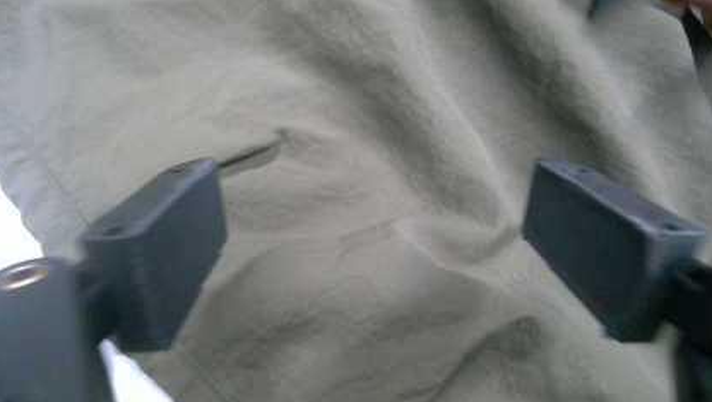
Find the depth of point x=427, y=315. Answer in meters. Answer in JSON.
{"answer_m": 0.115}
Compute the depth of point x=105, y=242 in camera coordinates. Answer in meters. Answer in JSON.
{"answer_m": 0.062}
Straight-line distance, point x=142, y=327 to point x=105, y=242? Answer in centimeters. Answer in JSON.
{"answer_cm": 1.7}
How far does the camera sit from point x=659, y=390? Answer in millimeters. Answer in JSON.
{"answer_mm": 118}
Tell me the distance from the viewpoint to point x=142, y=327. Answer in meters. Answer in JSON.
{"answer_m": 0.066}
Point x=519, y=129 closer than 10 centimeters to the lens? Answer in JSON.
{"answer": false}
